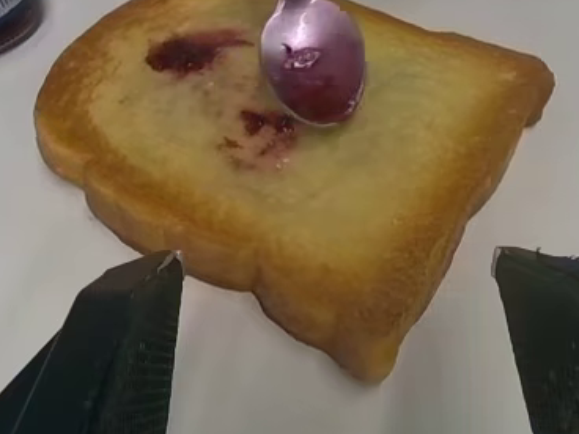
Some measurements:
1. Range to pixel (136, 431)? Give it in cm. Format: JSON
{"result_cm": 7.6}
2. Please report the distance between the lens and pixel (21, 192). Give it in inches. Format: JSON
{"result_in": 7.4}
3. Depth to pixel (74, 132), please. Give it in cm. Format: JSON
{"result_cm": 17.3}
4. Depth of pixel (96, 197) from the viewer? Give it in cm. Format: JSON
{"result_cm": 16.6}
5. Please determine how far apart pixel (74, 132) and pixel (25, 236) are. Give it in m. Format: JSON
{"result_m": 0.034}
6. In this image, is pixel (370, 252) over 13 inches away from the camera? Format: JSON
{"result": false}
